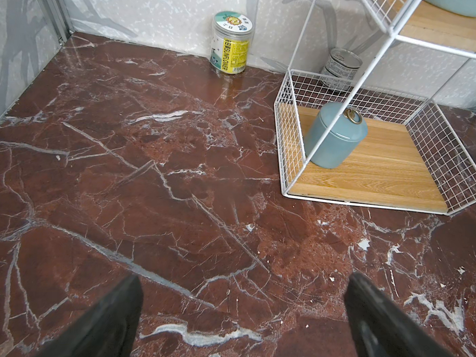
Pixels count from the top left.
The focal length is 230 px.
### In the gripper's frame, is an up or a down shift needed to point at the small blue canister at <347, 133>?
Down.

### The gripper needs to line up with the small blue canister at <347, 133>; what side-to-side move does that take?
Right by 15.0 cm.

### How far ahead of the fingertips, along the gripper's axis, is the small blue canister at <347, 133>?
Approx. 24.2 cm.

